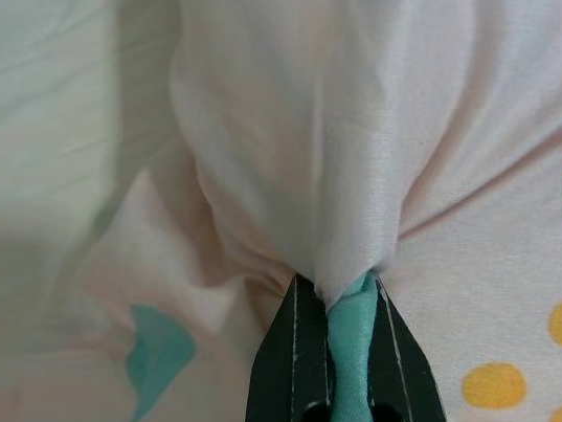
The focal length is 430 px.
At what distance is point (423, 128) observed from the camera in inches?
3.51

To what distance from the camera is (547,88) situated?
0.318 ft

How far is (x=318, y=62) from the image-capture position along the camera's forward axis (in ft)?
0.260

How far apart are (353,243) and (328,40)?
0.037 m

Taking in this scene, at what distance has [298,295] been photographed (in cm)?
7.9

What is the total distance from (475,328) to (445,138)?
47 millimetres

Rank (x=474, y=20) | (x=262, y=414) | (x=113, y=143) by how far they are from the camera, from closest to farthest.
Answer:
(x=262, y=414) → (x=474, y=20) → (x=113, y=143)

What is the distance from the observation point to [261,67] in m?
0.092

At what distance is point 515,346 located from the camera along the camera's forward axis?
0.338 feet

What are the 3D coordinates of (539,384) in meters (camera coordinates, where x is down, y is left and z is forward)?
(0.043, -0.064, 0.103)

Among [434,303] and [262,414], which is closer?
[262,414]

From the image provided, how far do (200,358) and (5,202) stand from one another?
0.543 feet

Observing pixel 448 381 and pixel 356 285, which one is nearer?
pixel 356 285

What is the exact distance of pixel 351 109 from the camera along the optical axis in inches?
2.93

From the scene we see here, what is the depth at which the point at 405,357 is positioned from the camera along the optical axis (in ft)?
0.235

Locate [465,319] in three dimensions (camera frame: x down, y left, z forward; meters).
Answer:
(0.027, -0.046, 0.104)

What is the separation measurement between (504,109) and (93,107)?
0.220 metres

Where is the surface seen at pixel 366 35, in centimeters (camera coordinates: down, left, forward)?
(-3.0, -1.5, 7.4)

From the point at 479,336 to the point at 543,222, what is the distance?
3.3 cm

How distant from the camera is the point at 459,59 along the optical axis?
0.295 feet

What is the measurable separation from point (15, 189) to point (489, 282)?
22.8cm

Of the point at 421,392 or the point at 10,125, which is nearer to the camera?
the point at 421,392

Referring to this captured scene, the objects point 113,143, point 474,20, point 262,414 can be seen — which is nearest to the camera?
point 262,414
